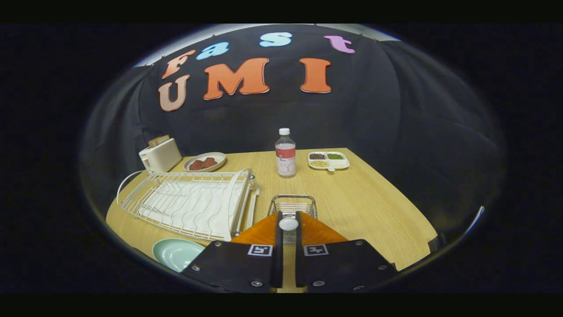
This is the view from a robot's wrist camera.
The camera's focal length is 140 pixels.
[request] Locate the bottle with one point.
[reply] (286, 154)
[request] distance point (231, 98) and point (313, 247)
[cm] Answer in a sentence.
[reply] I'd say 66.0 centimeters.
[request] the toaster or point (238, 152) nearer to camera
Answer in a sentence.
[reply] I'd say the toaster.
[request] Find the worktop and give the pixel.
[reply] (373, 207)
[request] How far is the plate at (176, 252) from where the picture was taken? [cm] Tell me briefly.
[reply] Estimated at 19.7 centimeters.
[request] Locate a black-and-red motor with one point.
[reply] I can't answer that: there isn't a black-and-red motor in the photo.
